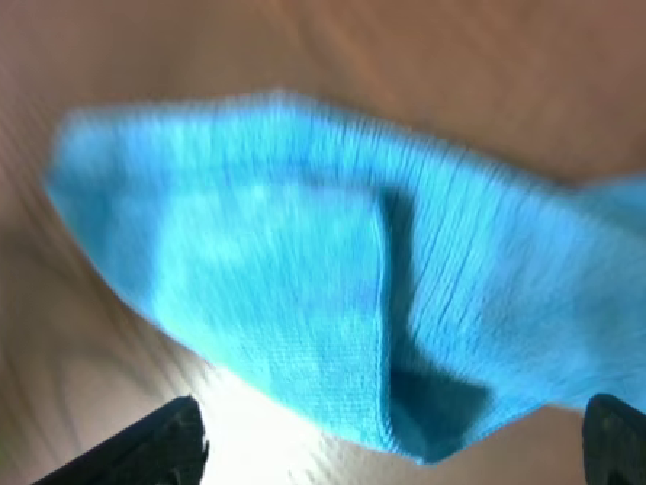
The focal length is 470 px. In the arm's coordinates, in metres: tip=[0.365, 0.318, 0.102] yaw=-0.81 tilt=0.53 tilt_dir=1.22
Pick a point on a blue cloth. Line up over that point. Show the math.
Blue cloth: pixel (430, 292)
Spot straight below the gripper: (447, 357)
Gap right in the picture ≈ -0.007 m
Gap up in the picture ≈ 0.026 m
Picture right, in the arm's axes = (cos(yaw), sin(yaw)) = (cos(-0.81), sin(-0.81)) = (0.689, -0.724)
Picture up, in the arm's axes = (-sin(yaw), cos(yaw)) = (0.724, 0.689)
Move = gap right × picture right + gap up × picture up = -0.007 × (0.689, -0.724) + 0.026 × (0.724, 0.689) = (0.014, 0.023) m
Target = tip + move = (0.365, 0.318) + (0.014, 0.023) = (0.379, 0.341) m
Distance to move = √(0.014² + 0.023²) = 0.027 m
Lined up already (within 0.02 m)? 0.027 ≥ 0.02, so no
